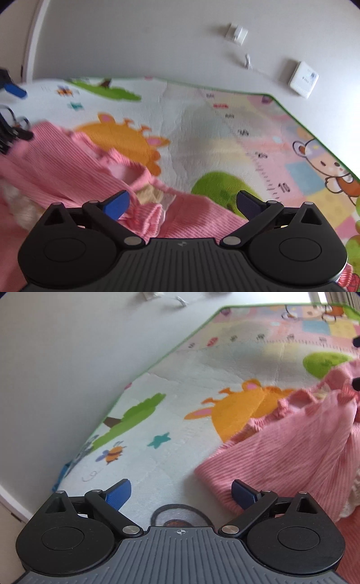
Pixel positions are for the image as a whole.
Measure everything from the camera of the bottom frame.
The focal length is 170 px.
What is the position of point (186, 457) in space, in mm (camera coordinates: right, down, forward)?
(9, 19, 229)

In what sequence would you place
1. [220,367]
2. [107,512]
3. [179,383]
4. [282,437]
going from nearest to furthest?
[107,512] < [282,437] < [220,367] < [179,383]

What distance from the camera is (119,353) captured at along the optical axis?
62.6 cm

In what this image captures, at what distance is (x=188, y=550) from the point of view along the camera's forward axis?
2.01 inches

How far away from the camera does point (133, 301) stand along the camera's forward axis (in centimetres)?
52.0

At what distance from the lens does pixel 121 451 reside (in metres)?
0.312

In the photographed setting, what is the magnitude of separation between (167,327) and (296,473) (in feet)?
2.499

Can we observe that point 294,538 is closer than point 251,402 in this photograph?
Yes

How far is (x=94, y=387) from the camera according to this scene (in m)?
0.655

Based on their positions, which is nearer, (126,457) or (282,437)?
(282,437)

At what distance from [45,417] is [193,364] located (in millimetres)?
702

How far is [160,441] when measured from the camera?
0.937 feet

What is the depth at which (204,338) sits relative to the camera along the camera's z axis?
1.882 feet

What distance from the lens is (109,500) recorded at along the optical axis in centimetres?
10.0

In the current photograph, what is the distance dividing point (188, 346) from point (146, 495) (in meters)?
0.615

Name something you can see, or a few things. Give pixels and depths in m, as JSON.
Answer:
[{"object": "cartoon play mat", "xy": [180, 404], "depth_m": 0.404}, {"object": "pink ribbed garment", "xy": [292, 449], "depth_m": 0.149}]

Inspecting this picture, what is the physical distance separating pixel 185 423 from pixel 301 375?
25.9 centimetres

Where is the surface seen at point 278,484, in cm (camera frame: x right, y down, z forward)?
(9.1, 3.9, 13.5)
